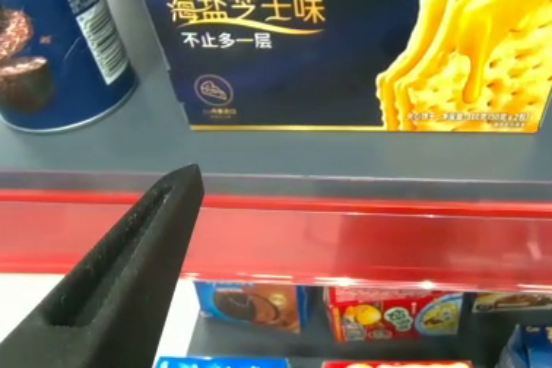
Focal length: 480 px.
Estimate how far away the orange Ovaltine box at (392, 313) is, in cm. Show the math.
Actual size ≈ 14.7 cm
Edges: (327, 313), (460, 313)
Apparent size = 460 - 327 = 133 px
Distance from the camera = focal length * actual size / apparent size = 480 * 14.7 / 133 = 53.1 cm
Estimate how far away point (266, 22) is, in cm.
17.5
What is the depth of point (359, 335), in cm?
55.5
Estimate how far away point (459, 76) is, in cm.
19.0
